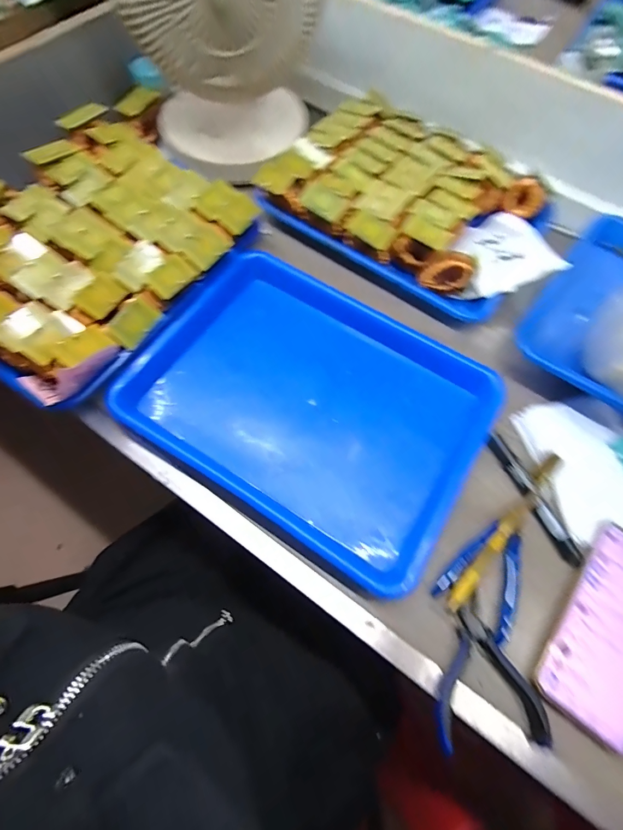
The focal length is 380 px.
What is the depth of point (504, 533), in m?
0.335
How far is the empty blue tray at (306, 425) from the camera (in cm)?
39.5
